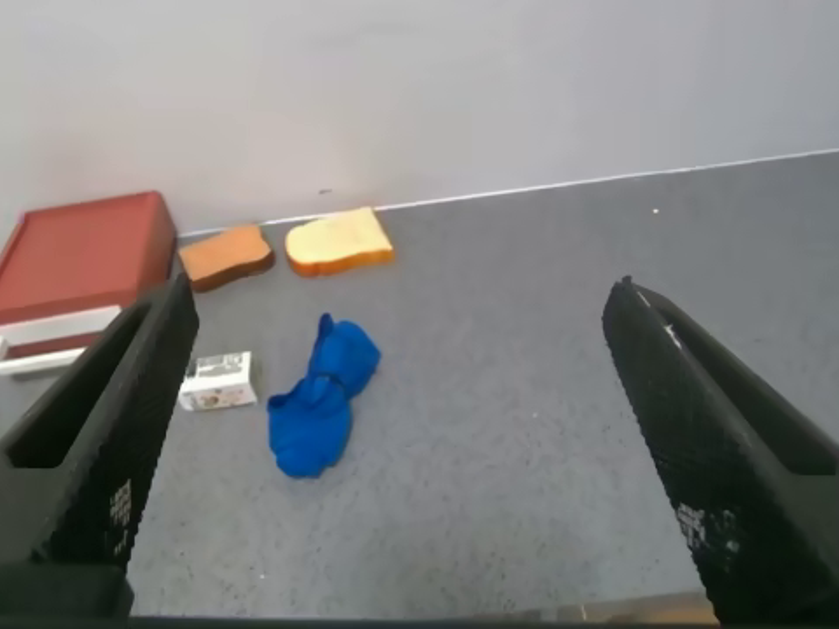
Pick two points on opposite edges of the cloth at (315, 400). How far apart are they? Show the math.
True size ≈ 16.7 cm
Endpoints: (287, 474), (348, 319)
Apparent size = sqrt((348 - 287)^2 + (474 - 319)^2) = 167 px
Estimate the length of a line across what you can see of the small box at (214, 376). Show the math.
True size ≈ 5.2 cm
Endpoints: (212, 357), (219, 407)
Apparent size = sqrt((219 - 212)^2 + (407 - 357)^2) = 50 px
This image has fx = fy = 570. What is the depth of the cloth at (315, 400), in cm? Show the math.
Depth = focal length * true size / apparent size = 570 * 16.7 / 167 = 57.0 cm
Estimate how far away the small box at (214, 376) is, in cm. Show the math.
Depth = focal length * true size / apparent size = 570 * 5.2 / 50 = 59.3 cm
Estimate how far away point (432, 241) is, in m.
0.760
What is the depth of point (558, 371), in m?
0.585
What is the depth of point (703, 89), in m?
0.744
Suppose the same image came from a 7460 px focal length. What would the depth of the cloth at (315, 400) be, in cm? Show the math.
Depth = focal length * true size / apparent size = 7460 * 16.7 / 167 = 746.0 cm
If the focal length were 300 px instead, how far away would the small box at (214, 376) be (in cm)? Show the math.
Depth = focal length * true size / apparent size = 300 * 5.2 / 50 = 31.2 cm
